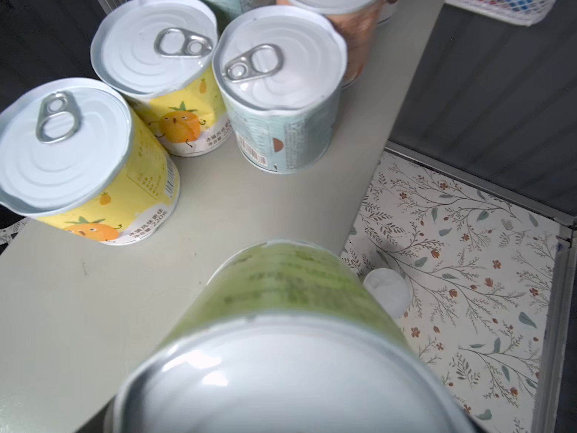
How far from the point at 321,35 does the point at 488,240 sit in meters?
0.564

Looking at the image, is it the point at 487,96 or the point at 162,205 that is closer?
the point at 162,205

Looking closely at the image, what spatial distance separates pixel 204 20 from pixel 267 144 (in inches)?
3.20

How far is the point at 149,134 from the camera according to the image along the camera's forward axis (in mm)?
149

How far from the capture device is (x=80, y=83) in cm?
13.5

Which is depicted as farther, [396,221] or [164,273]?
[396,221]

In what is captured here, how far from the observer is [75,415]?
14.3 centimetres

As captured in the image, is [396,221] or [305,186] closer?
[305,186]

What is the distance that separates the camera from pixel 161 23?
5.87 inches

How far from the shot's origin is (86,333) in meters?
0.156

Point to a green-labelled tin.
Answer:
[287, 294]

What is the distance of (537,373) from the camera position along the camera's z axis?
1.482 feet

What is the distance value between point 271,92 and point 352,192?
3.37 inches

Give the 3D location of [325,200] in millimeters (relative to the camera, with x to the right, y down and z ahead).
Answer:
(26, -11, 178)

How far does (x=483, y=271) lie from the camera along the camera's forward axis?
50.4 cm

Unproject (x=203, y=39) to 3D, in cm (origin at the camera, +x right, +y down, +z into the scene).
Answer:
(-5.1, -9.9, 14.4)

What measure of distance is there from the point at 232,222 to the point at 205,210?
2.2cm

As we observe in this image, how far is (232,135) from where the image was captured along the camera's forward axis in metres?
0.196
